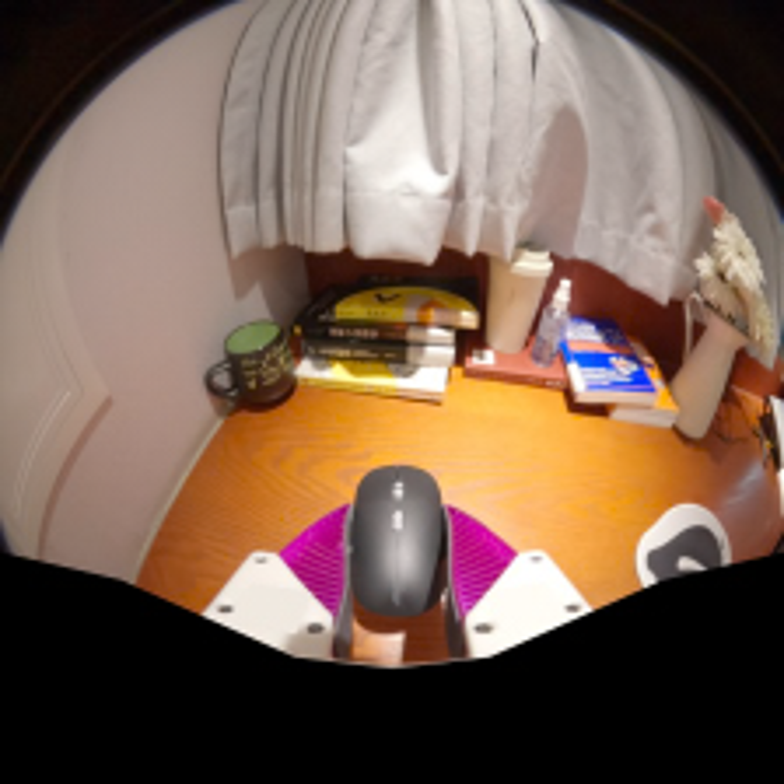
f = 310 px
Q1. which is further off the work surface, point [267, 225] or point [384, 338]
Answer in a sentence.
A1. Of point [267, 225] and point [384, 338], point [267, 225] is higher.

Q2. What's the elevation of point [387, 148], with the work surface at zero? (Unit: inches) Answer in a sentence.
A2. Relative to the work surface, the height of point [387, 148] is 12.2 inches.

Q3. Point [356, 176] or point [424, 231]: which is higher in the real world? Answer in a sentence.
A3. Of point [356, 176] and point [424, 231], point [356, 176] is higher.

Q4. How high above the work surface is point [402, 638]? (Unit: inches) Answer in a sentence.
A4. Measured up from the work surface, point [402, 638] is at 0.0 inches.

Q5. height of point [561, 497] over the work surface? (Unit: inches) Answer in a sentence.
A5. Measured up from the work surface, point [561, 497] is at 0.0 inches.

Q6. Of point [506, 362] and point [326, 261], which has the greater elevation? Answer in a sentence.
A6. Of point [506, 362] and point [326, 261], point [326, 261] is higher.

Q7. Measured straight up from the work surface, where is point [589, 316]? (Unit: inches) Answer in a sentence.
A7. Measured up from the work surface, point [589, 316] is at 2.2 inches.

